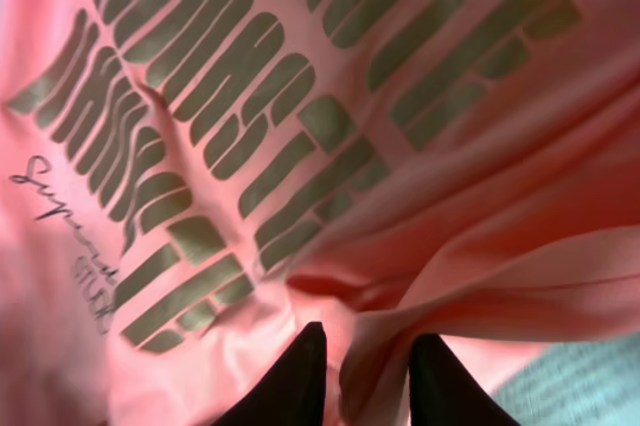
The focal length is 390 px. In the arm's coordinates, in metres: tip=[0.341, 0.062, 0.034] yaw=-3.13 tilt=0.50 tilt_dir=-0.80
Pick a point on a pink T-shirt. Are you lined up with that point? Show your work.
Pink T-shirt: at (396, 169)
Where the gripper would land: (409, 303)
Offset right in the image ≈ -0.005 m
Offset up in the image ≈ 0.046 m
Image right, in the arm's axes = (cos(yaw), sin(yaw)) = (cos(-3.13), sin(-3.13)) = (-1.000, -0.012)
Image up, in the arm's axes = (-sin(yaw), cos(yaw)) = (0.012, -1.000)
Move = offset right * image right + offset up * image up = -0.005 * (-1.000, -0.012) + 0.046 * (0.012, -1.000) = (0.006, -0.046) m
New position = tip + move = (0.341, 0.062) + (0.006, -0.046) = (0.347, 0.016) m
Length of the move = sqrt(0.006^2 + (-0.046)^2) = 0.046 m
Lined up (within 0.02 m)? 0.046 >= 0.02, so no
